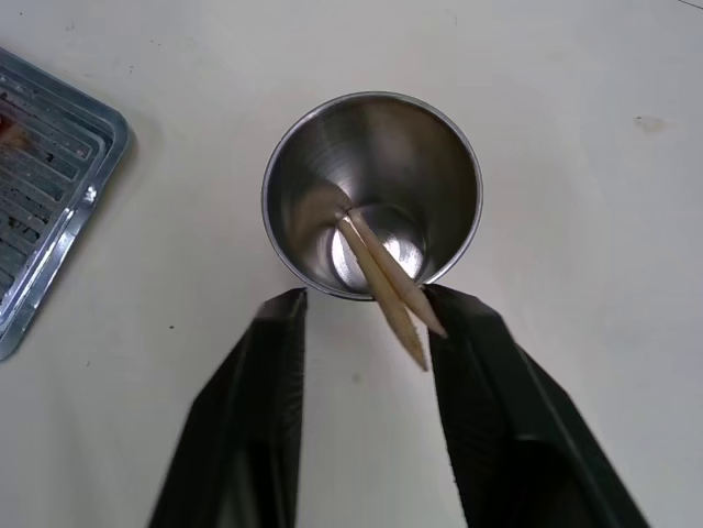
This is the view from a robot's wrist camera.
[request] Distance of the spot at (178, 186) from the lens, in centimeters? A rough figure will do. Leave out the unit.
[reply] 23
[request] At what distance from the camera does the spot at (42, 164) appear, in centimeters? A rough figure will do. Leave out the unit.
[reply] 23
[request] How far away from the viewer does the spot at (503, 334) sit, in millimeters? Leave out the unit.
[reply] 71
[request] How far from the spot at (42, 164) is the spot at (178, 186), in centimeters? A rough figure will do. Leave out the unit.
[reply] 8
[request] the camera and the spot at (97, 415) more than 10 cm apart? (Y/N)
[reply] Y.
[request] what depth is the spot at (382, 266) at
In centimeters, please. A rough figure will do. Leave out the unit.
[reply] 12
